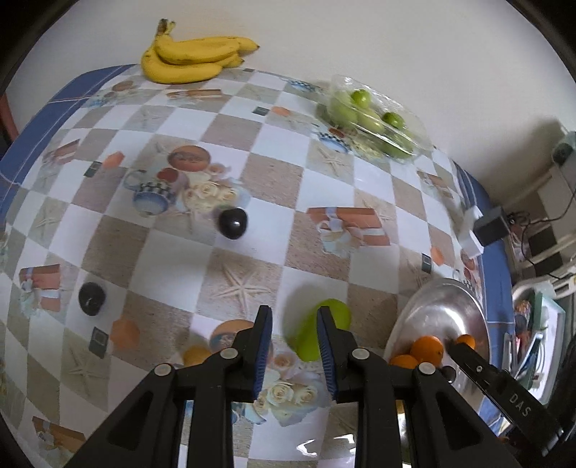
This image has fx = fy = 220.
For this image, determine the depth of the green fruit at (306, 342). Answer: 160mm
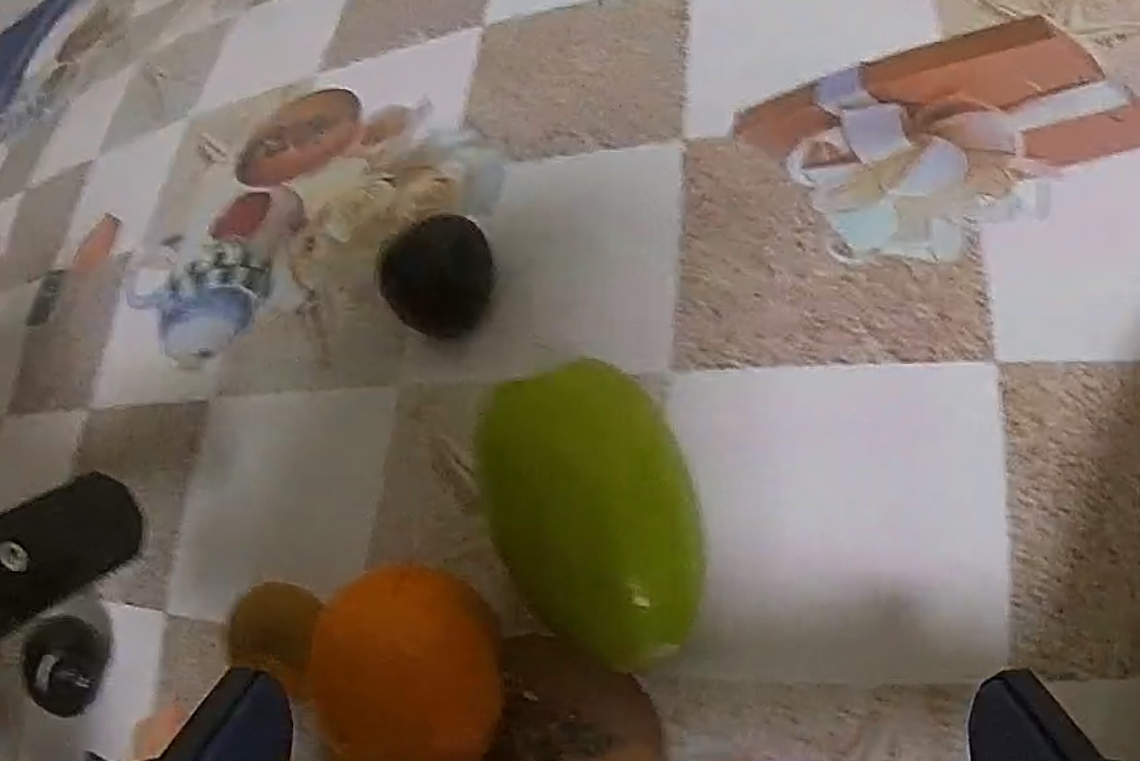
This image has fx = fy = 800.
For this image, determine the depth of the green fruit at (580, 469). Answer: 127mm
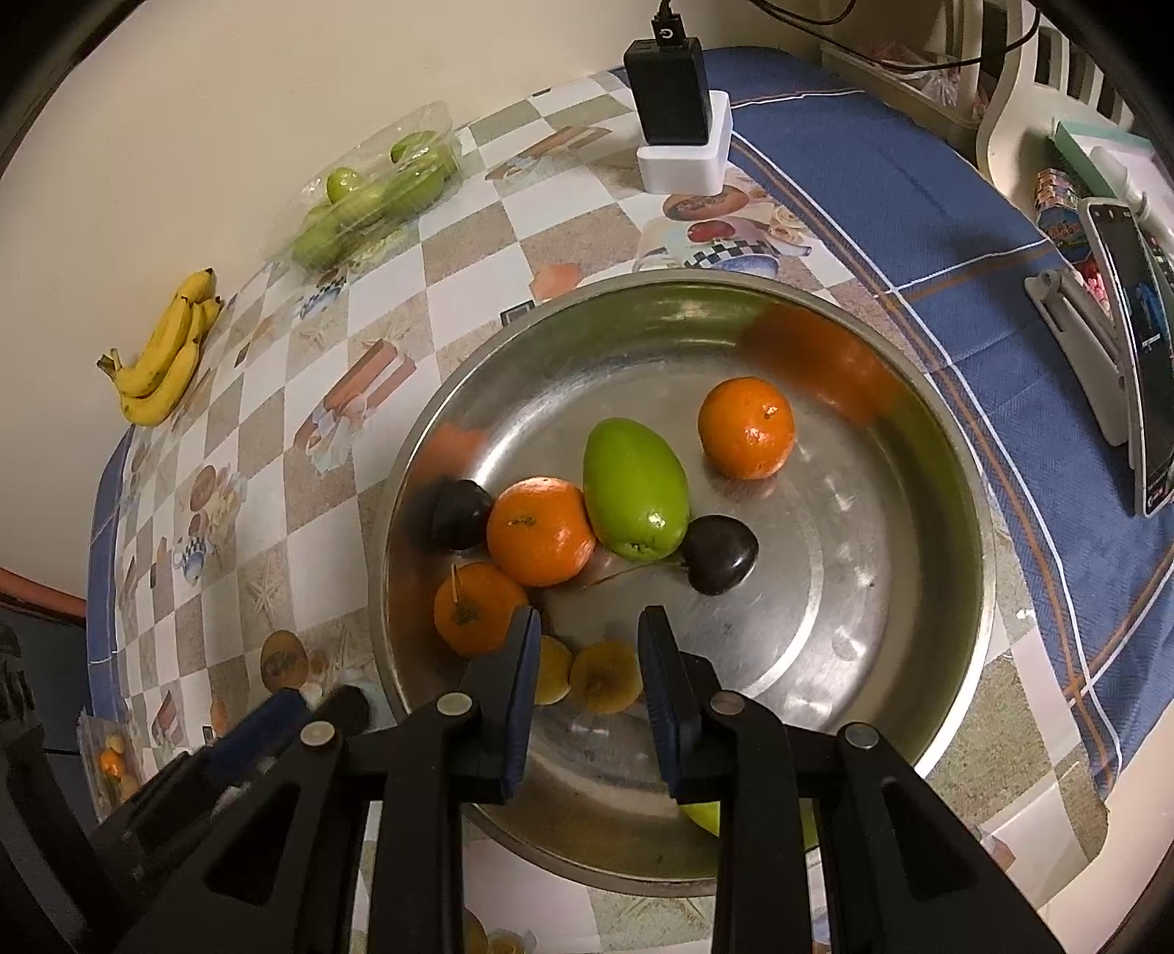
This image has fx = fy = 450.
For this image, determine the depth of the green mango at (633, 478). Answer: 144mm
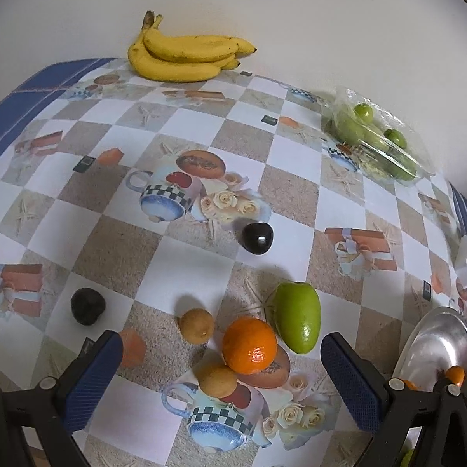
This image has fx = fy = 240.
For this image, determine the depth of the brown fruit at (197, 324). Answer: 160mm
